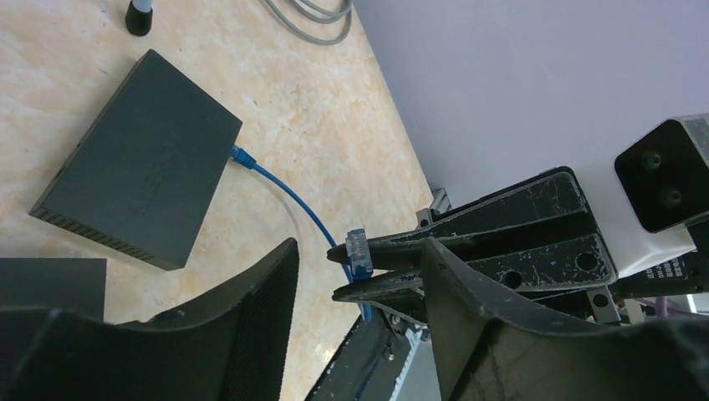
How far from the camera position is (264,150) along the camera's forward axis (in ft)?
1.367

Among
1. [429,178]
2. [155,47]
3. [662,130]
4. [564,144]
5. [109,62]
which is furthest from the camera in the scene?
[429,178]

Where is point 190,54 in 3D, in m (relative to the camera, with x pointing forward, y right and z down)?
(0.362, -0.172, -0.147)

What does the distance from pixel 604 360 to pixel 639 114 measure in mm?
756

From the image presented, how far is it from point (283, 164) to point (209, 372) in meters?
0.388

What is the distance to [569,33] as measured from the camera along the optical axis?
62.0 cm

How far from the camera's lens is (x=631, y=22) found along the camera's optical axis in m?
0.579

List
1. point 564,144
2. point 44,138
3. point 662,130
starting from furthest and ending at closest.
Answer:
point 564,144 > point 44,138 > point 662,130

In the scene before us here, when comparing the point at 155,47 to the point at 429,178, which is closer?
the point at 155,47

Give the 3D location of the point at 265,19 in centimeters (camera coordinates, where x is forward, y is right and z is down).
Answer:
(47.2, -12.5, -23.8)

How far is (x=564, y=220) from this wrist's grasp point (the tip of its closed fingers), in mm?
99

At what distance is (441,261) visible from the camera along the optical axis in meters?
0.119

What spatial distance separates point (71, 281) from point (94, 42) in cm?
19.6

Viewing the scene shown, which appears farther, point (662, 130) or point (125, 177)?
point (125, 177)

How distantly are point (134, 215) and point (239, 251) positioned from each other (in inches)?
4.46

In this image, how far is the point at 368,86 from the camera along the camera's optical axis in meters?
0.667

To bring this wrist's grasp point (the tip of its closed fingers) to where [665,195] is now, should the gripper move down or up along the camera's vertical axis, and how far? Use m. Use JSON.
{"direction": "up", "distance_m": 0.021}

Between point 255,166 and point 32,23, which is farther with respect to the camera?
point 255,166

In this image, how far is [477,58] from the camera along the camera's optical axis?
697 millimetres

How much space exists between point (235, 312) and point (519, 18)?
0.734 m

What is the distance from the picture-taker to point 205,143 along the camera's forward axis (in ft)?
1.065

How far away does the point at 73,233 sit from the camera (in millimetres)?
249

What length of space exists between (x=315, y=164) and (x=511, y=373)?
43.8 cm

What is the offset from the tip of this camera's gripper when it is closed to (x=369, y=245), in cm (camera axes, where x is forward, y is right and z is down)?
(1.2, 0.4, 0.1)

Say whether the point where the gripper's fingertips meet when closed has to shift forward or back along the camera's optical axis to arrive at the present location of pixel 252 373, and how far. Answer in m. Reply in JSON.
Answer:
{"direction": "back", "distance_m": 0.062}

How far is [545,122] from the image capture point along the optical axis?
2.278 feet

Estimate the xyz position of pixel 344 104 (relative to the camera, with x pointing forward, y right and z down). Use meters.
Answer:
(0.582, -0.026, -0.156)
